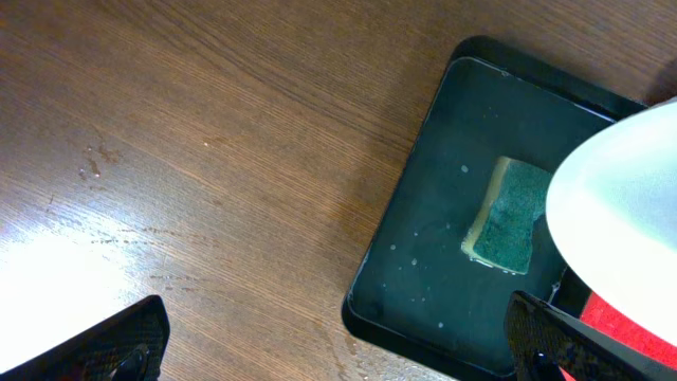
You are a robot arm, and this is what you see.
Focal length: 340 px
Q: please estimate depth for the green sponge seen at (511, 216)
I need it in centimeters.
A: about 29.7 cm
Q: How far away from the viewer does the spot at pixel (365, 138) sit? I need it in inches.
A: about 12.5 in
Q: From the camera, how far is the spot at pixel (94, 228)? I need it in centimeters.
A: about 32.4 cm
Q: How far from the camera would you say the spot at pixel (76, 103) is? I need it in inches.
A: about 12.6 in
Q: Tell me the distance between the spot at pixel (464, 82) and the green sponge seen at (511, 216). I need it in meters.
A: about 0.127 m
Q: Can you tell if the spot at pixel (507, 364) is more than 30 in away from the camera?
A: no
